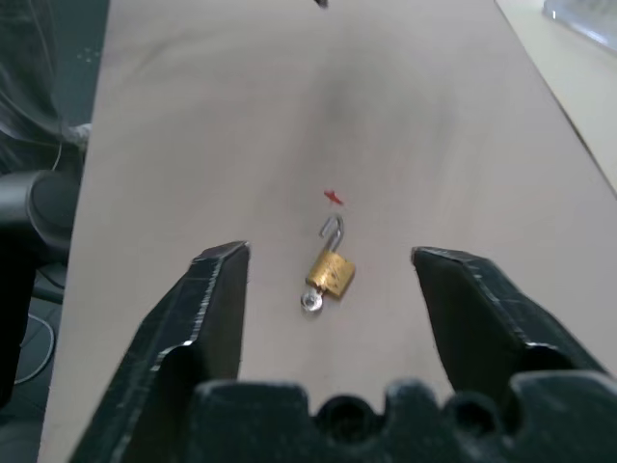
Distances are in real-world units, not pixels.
Q: How far would I have to move to get from pixel (379, 199) to pixel (603, 59) in a straight line?
A: 11.7 inches
Q: Is pixel (55, 237) in excess of 20 inches from the lens?
A: No
Q: I need to know which is nearer the camera, pixel (514, 394) or pixel (358, 326).
A: Pixel (514, 394)
Q: Pixel (72, 271) from pixel (55, 237), distance?
A: 4.8 inches
Q: Estimate depth: pixel (433, 228).
A: 10.1 inches
Q: Depth-wise, pixel (72, 271) or pixel (379, 199): which comes first?
A: Pixel (72, 271)
